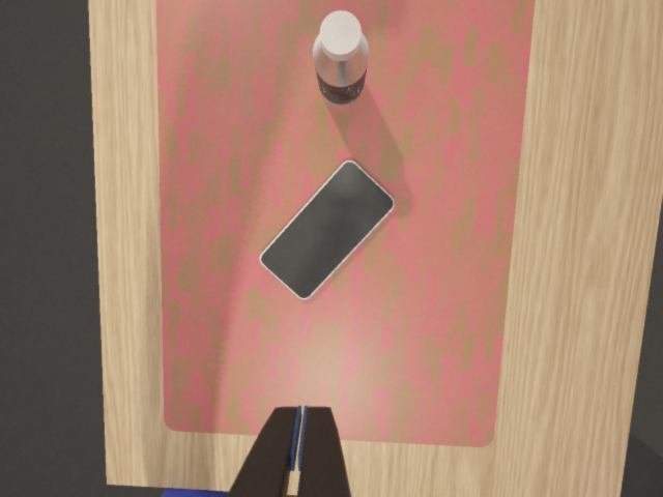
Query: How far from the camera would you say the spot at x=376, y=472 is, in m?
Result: 0.449m
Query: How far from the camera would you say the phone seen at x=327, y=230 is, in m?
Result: 0.408m
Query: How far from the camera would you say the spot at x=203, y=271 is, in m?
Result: 0.426m
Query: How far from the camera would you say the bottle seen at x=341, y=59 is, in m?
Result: 0.286m
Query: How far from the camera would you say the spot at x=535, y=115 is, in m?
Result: 0.395m
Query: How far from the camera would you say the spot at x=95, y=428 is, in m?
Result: 1.236m
